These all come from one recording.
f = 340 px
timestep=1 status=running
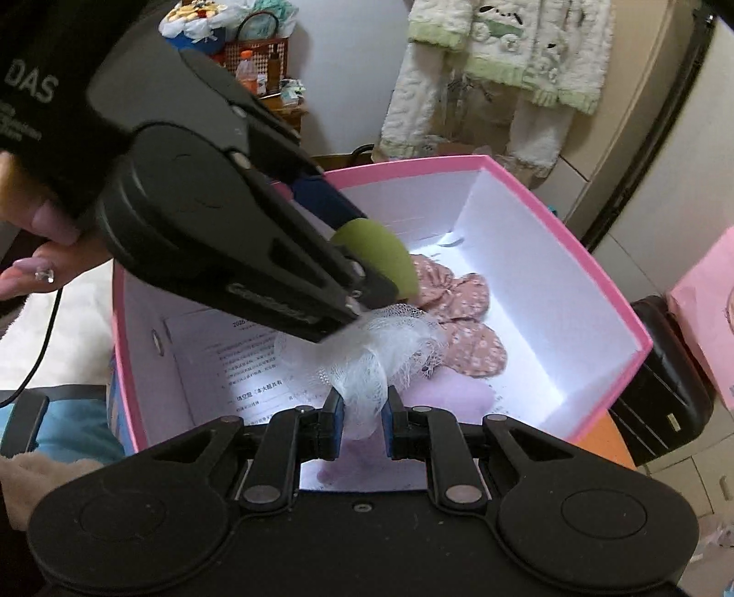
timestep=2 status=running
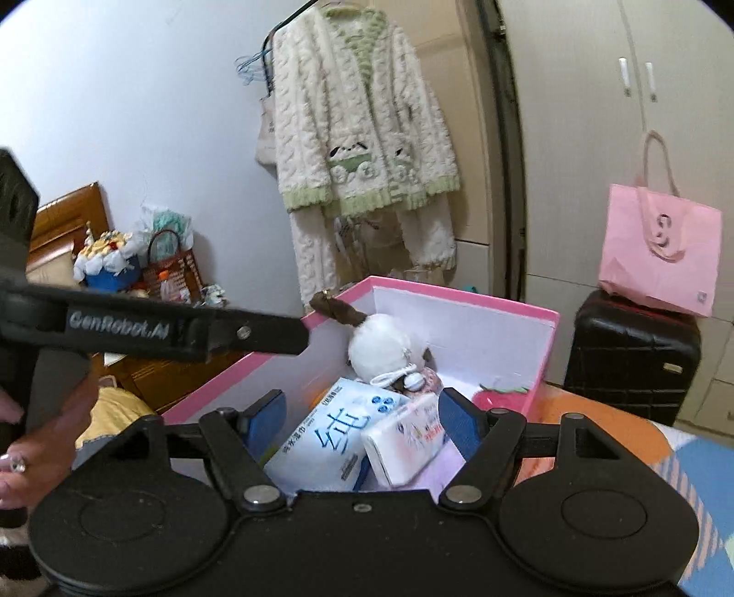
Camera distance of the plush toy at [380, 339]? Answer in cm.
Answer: approx. 32cm
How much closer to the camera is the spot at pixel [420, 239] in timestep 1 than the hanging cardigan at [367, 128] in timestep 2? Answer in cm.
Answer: 50cm
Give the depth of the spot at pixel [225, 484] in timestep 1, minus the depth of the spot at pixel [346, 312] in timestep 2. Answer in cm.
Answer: -26cm
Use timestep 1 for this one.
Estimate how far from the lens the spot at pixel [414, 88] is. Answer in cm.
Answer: approx. 69cm
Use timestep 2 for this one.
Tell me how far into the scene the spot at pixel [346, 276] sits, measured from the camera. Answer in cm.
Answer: approx. 146cm
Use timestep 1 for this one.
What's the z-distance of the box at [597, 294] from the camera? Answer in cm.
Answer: approx. 21cm
